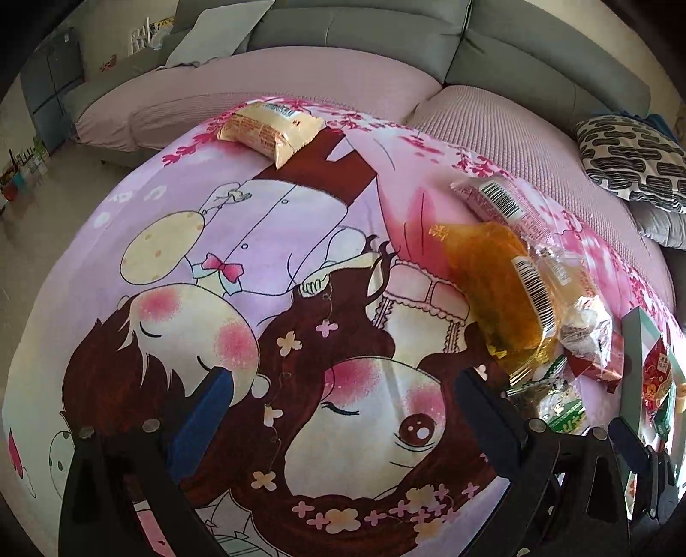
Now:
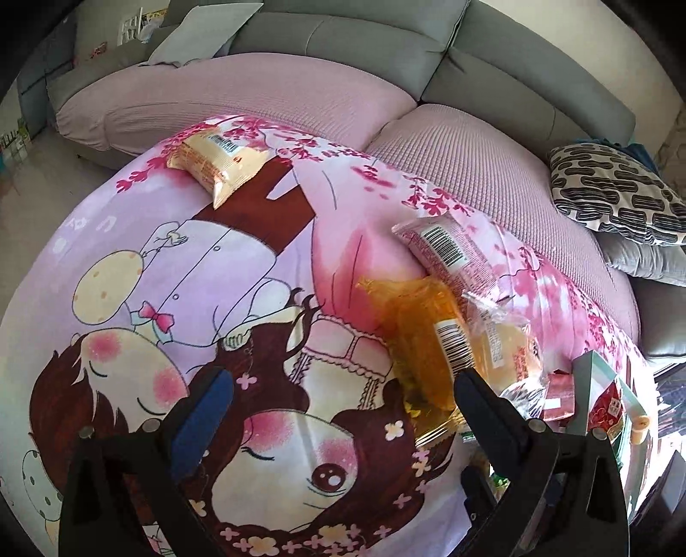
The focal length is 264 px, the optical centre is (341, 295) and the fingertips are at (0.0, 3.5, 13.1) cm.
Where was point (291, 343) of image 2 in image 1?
[372, 287]
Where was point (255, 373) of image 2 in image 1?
[336, 320]
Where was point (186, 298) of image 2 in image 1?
[256, 247]
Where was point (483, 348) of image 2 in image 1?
[553, 284]
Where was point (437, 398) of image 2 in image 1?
[519, 337]
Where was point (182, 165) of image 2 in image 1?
[234, 135]
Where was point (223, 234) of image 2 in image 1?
[289, 189]
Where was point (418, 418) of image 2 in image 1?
[505, 359]
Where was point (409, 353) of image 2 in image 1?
[485, 296]
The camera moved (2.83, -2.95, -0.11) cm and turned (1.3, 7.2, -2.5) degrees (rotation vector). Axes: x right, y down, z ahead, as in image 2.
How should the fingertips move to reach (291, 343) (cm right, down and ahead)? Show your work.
Match in image 1: (372, 287)
Lens distortion: small
Corrected for the turn = (372, 287) rotated by (-1.3, -7.2, 2.5) degrees = (339, 294)
Shift in y = 294 - 343 = -49 px
Pixels from centre = 294 - 295 = -1 px
Depth = (focal length * move down - pixels from centre * move ahead) / shift = (264 * (-2.95) - (-1) * (-0.11)) / (-49) = (-778.8 - 0.11) / (-49) = -778.91 / (-49) = 15.9 cm
Right of the camera = (x - centre x) * depth / focal length = (291 - 341) * 15.9 / 264 = -3.0 cm
Down from the camera = (y - centre y) * depth / focal length = (343 - 295) * 15.9 / 264 = 2.9 cm
Offset = (right, down, depth) - fingertips = (-3.0, 2.9, 15.9) - (0.0, 3.5, 13.1) = (-3.0, -0.6, 2.8) cm
Between the fingers? no
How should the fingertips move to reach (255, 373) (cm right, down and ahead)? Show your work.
Match in image 1: (336, 320)
Lens distortion: too large to triangulate
Depth by eye ~ 14.2 cm
Right of the camera ~ -5.0 cm
Down from the camera ~ 4.5 cm
Offset = (right, down, depth) - fingertips = (-5.0, 4.5, 14.2) - (0.0, 3.5, 13.1) = (-5.0, 1.0, 1.1) cm
Between the fingers? maybe
